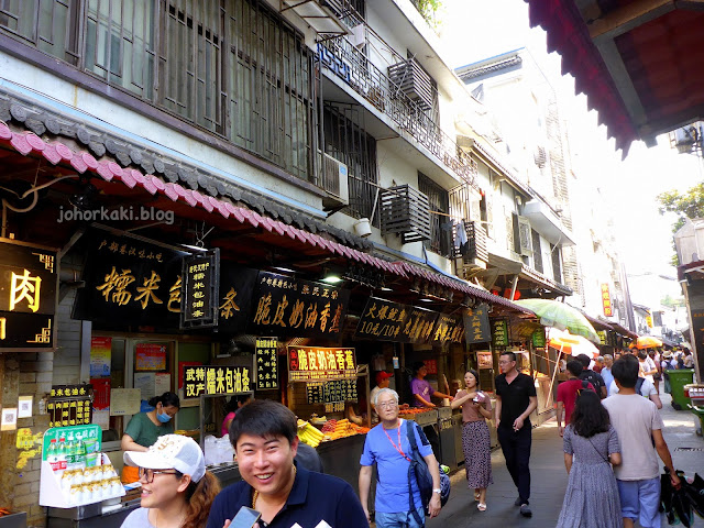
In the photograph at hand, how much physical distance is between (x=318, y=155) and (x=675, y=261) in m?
23.9

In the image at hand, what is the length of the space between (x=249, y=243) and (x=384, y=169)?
7892mm

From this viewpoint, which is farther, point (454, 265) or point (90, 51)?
point (454, 265)

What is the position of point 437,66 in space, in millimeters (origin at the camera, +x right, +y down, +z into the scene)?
(2625, -6079, 17484)

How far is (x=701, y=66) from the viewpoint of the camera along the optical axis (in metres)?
4.39

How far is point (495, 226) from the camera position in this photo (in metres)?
21.6

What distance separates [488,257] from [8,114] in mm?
16123

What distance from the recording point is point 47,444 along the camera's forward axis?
5.44m

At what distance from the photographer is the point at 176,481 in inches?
119

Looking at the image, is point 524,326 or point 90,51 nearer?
point 90,51

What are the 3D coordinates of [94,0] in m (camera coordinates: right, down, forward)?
(-3.02, -3.08, 6.65)

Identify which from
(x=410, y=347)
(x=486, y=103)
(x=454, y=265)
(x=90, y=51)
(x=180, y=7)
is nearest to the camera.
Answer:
(x=90, y=51)

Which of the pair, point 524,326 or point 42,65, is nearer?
point 42,65

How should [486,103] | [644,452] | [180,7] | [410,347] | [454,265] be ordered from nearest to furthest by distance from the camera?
1. [644,452]
2. [180,7]
3. [410,347]
4. [454,265]
5. [486,103]

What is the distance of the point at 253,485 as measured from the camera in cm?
235

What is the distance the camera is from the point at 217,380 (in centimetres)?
702

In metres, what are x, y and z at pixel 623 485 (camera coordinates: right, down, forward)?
(2.72, 2.22, 5.70)

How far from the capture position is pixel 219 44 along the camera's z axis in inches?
329

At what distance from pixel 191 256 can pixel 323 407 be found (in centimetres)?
608

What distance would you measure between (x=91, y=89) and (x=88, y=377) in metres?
3.27

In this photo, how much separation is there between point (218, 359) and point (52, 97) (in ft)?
14.3

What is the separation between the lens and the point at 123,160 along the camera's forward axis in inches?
222

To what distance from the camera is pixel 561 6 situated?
3.66m
